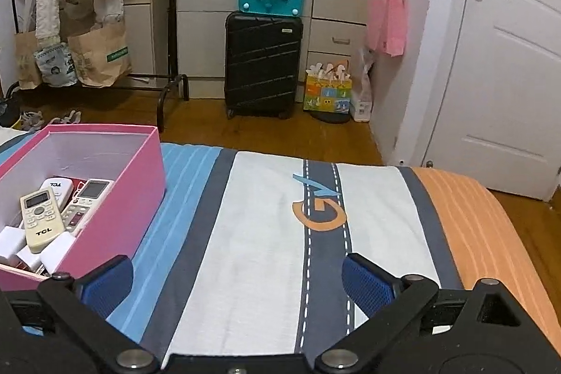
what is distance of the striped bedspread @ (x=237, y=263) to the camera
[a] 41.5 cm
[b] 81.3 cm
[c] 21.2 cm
[a]
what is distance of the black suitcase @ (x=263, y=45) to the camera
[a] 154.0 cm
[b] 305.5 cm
[a]
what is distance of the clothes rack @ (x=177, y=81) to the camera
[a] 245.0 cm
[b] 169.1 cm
[b]
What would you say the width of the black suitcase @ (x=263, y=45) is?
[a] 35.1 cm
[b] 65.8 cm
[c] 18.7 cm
[a]
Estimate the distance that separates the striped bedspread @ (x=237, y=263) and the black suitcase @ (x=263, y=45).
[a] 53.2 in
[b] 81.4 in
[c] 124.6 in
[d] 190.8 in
[a]
